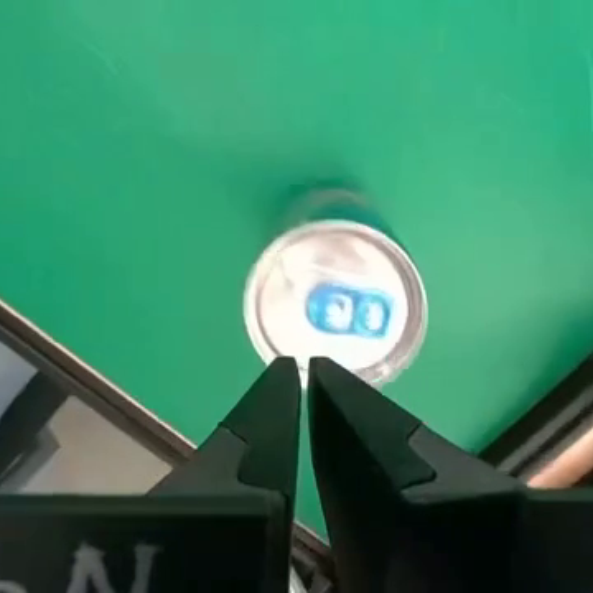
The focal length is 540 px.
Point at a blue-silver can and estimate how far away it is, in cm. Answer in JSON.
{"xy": [335, 287], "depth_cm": 15.9}
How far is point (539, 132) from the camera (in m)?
0.257
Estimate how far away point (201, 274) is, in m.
0.301
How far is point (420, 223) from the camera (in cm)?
27.7
